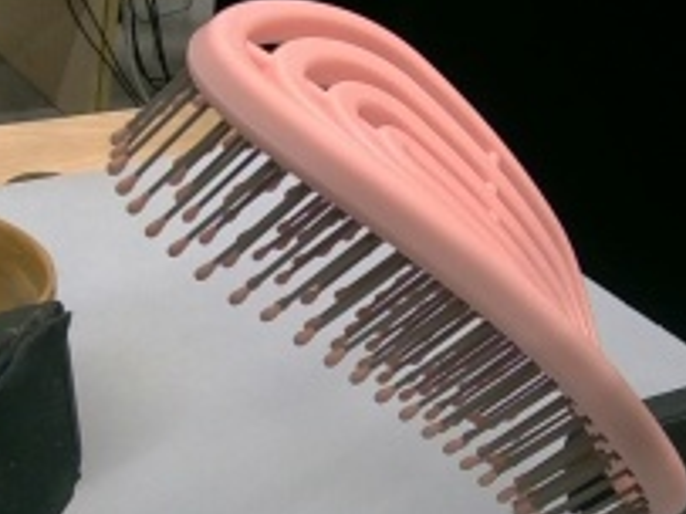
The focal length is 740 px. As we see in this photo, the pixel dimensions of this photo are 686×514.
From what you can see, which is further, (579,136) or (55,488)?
(579,136)

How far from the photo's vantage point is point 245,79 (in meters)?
0.093

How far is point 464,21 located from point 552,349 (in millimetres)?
1263

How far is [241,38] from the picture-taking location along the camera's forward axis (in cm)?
10.1

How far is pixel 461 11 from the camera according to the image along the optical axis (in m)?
1.278

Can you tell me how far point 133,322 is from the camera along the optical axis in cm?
33.8

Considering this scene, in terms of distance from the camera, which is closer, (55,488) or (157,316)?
(55,488)

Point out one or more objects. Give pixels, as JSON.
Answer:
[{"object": "bristles", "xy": [376, 299]}]

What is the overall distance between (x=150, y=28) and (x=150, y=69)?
0.105 metres

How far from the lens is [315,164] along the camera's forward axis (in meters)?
0.090

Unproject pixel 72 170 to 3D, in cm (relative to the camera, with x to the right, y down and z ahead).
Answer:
(-16.8, -5.3, 45.9)

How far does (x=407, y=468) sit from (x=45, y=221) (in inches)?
8.82

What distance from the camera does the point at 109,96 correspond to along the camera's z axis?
1.688 meters

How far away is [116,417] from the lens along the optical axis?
0.290 meters

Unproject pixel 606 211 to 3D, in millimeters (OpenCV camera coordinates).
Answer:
(405, -70, 1125)

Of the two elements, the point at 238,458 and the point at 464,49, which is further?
the point at 464,49

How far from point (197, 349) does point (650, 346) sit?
270mm

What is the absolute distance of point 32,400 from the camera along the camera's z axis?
3.13 inches
